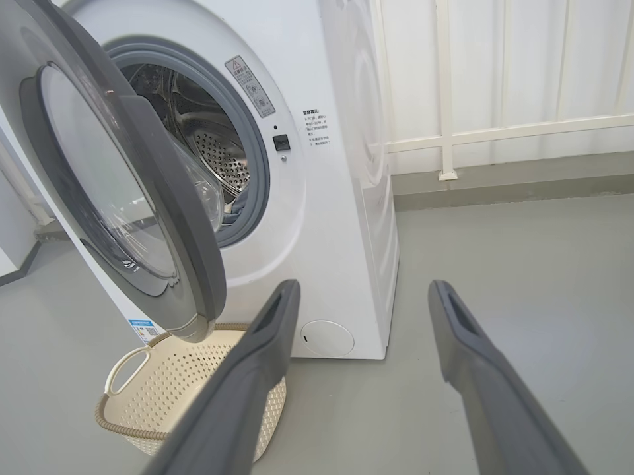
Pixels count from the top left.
Tell me the distance from the viewpoint to the white railing @ (559, 121). In centimetres, please. Tell me briefly. -> The white railing @ (559, 121) sits about 94.4 cm away.
Which sits closer to the camera, pixel (385, 243) or pixel (549, 187), in this frame? Tell me briefly. -> Should be pixel (385, 243).
Can you tell me whether pixel (498, 154) or pixel (170, 227) is closer to the camera? Tell me briefly. -> Pixel (170, 227) is in front.
Are the camera and pixel (304, 69) separated by more than 55 cm? -> No.
Which of pixel (499, 130) and pixel (438, 274) is at the front, depth-wise? Tell me briefly. -> Pixel (438, 274) is closest.
